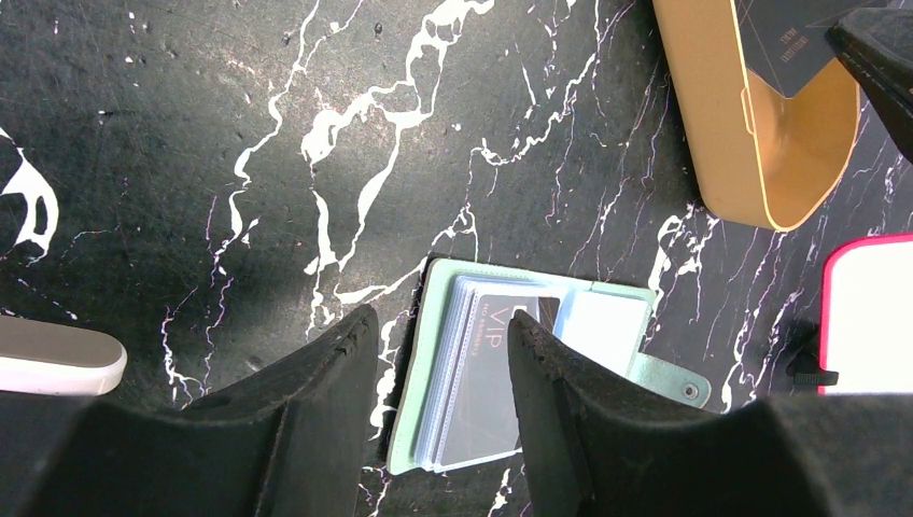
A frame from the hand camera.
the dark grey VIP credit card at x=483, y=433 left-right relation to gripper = Right.
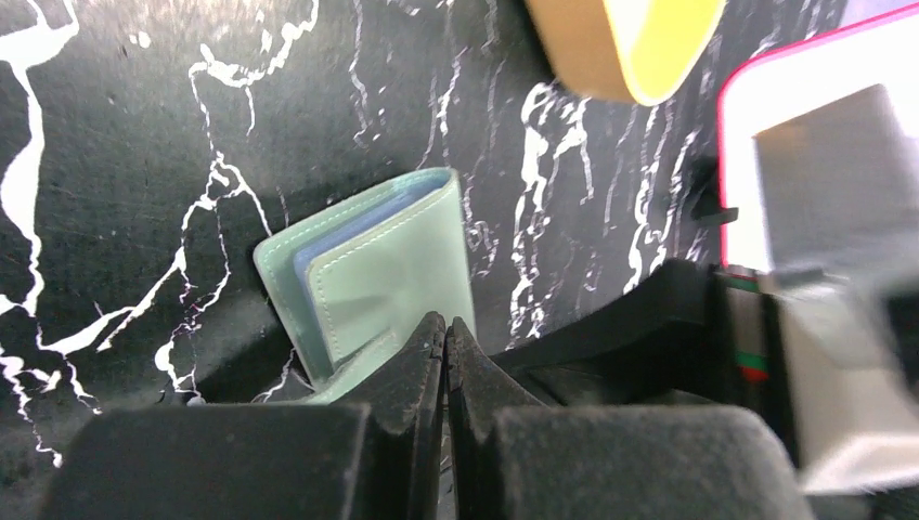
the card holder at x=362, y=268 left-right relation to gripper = Left.
